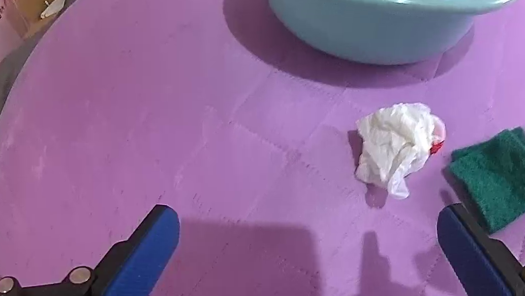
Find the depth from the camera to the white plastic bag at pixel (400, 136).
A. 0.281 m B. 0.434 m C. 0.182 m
C.
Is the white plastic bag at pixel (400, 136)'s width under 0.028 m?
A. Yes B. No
B.
